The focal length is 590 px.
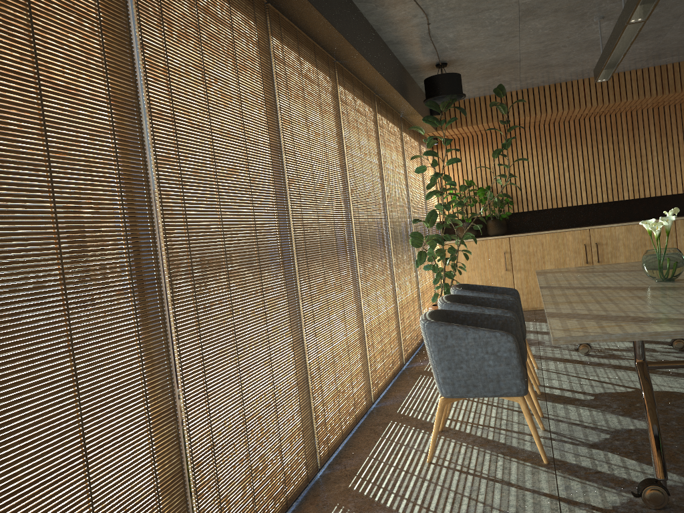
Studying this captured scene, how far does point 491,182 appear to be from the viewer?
1061 centimetres

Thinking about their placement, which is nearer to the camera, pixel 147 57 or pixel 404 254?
pixel 147 57

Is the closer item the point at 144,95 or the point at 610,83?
the point at 144,95

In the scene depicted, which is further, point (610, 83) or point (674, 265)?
point (610, 83)

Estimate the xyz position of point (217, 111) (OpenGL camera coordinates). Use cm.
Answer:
(-63, 73, -301)

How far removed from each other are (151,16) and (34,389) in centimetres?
162

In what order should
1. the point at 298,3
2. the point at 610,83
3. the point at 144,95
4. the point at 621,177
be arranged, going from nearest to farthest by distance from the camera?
1. the point at 144,95
2. the point at 298,3
3. the point at 610,83
4. the point at 621,177

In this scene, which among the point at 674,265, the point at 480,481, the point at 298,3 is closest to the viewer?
the point at 480,481

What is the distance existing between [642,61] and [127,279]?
27.1ft

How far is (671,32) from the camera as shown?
22.8ft

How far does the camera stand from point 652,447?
3.01 meters

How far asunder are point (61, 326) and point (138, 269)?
0.45 meters

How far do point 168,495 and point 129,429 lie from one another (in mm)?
366

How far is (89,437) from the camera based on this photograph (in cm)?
194

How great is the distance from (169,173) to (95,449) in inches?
45.5

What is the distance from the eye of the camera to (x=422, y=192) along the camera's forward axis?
909 cm

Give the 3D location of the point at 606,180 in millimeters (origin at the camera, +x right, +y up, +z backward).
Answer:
(4415, 1275, -9874)

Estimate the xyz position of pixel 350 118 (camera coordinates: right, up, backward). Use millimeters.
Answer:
(77, 1276, -5482)

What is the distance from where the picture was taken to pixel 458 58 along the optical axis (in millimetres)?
7036

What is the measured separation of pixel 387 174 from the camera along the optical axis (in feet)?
22.3

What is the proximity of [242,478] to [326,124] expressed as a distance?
2.87 meters

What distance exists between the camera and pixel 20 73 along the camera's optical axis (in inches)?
71.5

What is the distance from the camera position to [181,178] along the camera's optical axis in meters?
2.62
